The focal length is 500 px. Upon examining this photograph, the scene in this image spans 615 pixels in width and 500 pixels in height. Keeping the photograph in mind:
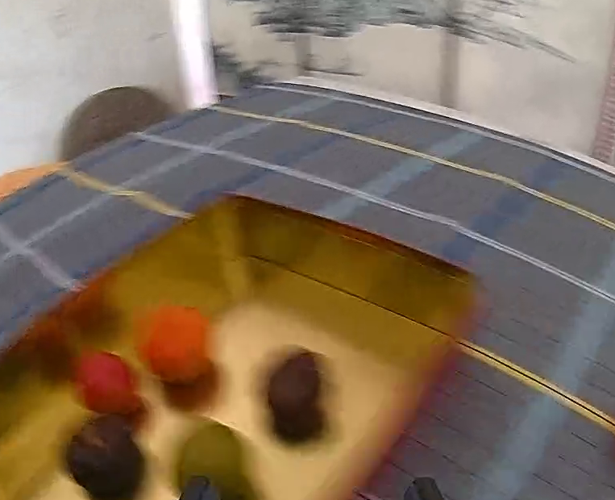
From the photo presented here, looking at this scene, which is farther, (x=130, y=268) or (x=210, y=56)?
(x=210, y=56)

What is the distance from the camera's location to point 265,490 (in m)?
0.197

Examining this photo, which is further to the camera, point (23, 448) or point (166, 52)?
point (166, 52)

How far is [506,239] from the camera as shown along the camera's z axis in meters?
0.352

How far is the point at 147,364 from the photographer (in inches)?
9.36

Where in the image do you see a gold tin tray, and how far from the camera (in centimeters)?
[354, 268], 28.7 centimeters

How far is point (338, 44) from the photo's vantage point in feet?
4.419

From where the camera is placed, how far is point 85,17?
1.470 metres

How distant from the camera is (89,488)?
0.182 metres

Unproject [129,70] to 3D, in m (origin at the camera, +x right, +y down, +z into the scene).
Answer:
(-0.636, -0.685, 1.661)

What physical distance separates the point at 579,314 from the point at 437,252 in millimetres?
107

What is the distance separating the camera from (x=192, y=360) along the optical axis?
234mm

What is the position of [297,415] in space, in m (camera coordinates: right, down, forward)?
(-0.004, 0.073, 0.210)

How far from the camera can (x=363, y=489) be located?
7.64 inches

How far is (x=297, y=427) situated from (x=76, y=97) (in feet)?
5.544

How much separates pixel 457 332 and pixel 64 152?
1.630m

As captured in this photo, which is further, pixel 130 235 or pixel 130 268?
pixel 130 235

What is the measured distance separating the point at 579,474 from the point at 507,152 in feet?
1.254
